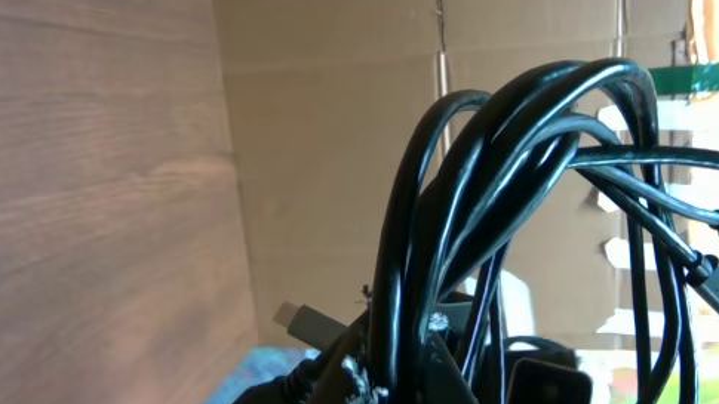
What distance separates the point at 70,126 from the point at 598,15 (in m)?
0.815

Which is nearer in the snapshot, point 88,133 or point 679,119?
point 88,133

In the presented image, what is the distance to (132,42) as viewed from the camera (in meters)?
0.743

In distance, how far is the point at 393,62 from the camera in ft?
2.893

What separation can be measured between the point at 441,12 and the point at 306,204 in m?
0.453

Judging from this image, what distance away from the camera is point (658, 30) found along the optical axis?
0.755m

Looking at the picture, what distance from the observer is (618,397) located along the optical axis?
90.9 cm

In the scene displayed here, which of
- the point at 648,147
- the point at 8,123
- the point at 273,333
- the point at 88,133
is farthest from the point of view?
the point at 273,333

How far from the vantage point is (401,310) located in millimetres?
87

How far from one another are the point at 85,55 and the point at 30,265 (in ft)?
0.908

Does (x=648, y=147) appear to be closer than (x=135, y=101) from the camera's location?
Yes

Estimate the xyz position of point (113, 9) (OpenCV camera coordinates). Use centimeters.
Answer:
(-35.0, -27.6, 70.6)

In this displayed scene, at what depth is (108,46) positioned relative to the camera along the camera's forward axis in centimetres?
69.9

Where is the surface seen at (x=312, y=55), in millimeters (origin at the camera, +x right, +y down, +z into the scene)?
(-89, -281, 920)

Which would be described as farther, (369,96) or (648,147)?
(369,96)

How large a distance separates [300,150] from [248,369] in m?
0.503

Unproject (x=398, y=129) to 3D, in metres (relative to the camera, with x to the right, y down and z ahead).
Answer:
(0.074, -0.138, 0.906)

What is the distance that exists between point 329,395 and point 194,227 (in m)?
0.863

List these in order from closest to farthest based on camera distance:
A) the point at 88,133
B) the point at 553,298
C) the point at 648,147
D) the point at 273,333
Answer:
the point at 648,147 → the point at 88,133 → the point at 553,298 → the point at 273,333

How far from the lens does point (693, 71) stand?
2.475ft

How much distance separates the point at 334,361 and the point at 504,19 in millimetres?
856

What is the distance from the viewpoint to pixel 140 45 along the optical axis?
756 millimetres

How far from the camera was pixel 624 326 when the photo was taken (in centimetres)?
87.3
